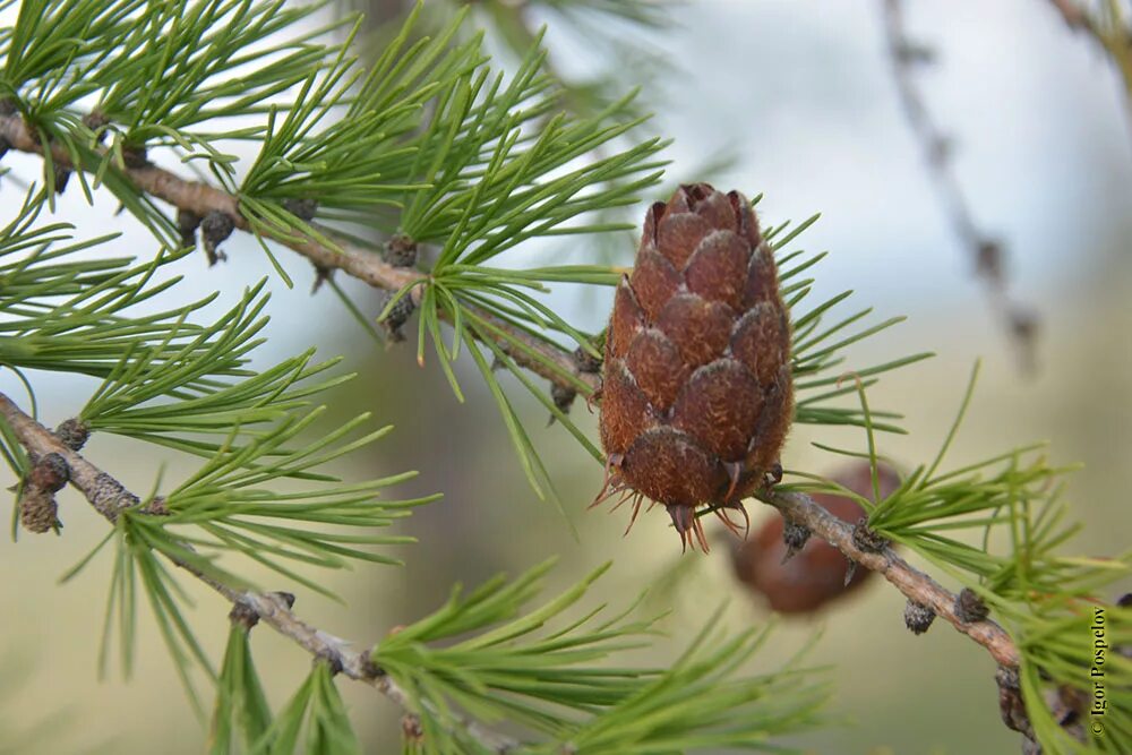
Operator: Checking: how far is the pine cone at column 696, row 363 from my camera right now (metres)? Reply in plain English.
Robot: The z-distance from the camera to the pine cone at column 696, row 363 is 0.126 m.
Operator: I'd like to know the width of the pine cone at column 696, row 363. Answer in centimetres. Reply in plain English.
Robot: The real width of the pine cone at column 696, row 363 is roughly 1.5 cm.
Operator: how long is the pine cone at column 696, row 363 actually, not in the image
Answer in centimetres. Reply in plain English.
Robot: The object referred to as the pine cone at column 696, row 363 is roughly 2.9 cm long.
